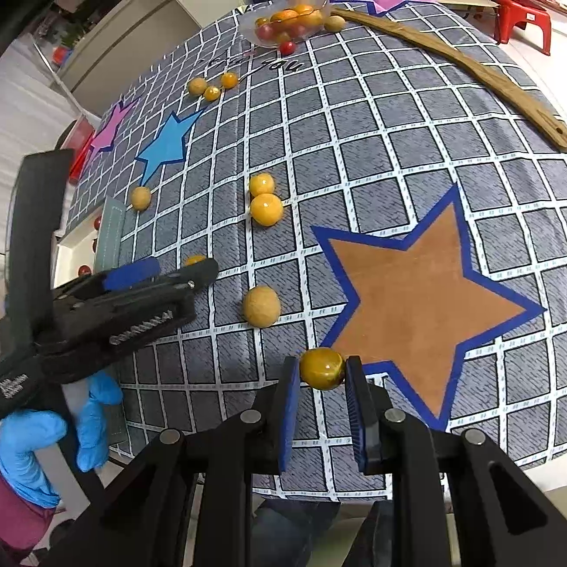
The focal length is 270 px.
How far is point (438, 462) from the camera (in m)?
0.061
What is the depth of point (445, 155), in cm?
16.0
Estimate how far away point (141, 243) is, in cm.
23.9
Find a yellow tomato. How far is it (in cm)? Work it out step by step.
Location: (323, 367)
Opposite edges: (322, 347), (322, 390)
Apparent size = 390 - 347 = 43 px
Physical size ≈ 2.0 cm
Depth = focal length * physical size / apparent size = 270 * 2.0 / 43 = 12.6 cm
